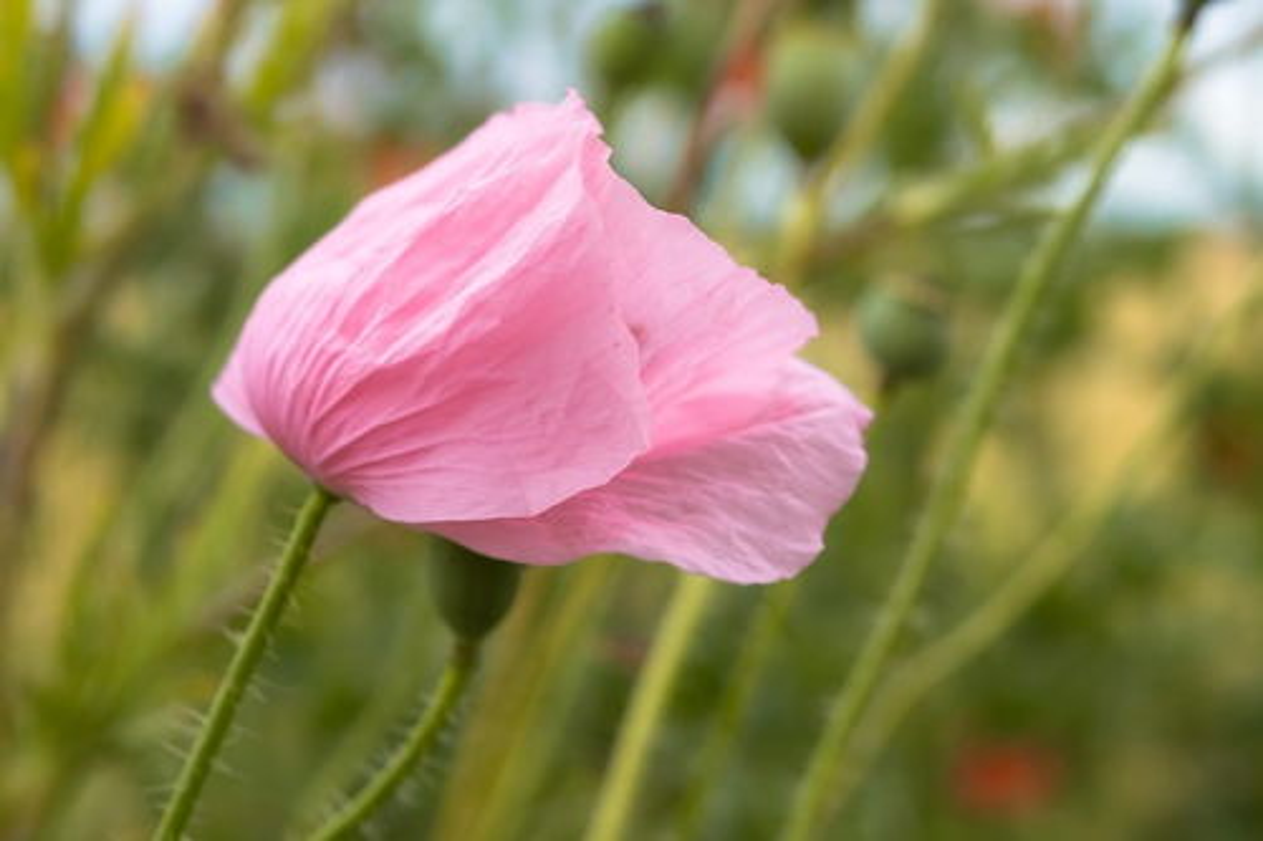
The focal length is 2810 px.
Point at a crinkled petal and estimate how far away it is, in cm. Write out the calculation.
Pixel: (708, 493)
Edge pixels: (430, 529), (860, 448)
Apparent size = √((860 - 430)² + (529 - 448)²) = 438 px
Physical size ≈ 4.2 cm
Depth = focal length · physical size / apparent size = 2810 · 4.2 / 438 = 26.9 cm
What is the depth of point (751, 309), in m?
0.265
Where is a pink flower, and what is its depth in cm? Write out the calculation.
Pixel: (549, 367)
Edge pixels: (271, 286), (862, 463)
Apparent size = √((862 - 271)² + (463 - 286)²) = 617 px
Physical size ≈ 5.8 cm
Depth = focal length · physical size / apparent size = 2810 · 5.8 / 617 = 26.4 cm
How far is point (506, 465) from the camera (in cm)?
25.7
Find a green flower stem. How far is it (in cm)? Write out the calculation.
Pixel: (243, 665)
Edge pixels: (165, 839), (324, 491)
Apparent size = √((324 - 165)² + (839 - 491)²) = 383 px
Physical size ≈ 3.5 cm
Depth = focal length · physical size / apparent size = 2810 · 3.5 / 383 = 25.7 cm
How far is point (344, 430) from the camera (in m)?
0.269
